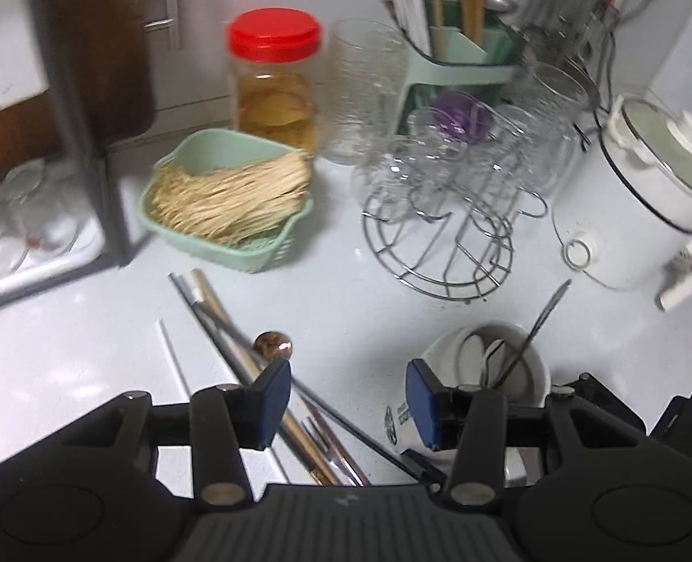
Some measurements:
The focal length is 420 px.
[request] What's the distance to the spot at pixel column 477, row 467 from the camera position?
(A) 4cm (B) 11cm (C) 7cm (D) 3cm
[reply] C
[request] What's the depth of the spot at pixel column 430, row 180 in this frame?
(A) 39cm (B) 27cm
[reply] A
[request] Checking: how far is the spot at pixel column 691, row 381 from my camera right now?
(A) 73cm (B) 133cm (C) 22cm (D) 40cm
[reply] D
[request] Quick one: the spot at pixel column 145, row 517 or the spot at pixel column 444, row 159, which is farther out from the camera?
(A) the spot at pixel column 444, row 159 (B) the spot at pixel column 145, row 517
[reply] A
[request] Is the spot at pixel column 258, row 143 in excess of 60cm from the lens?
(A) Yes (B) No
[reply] B
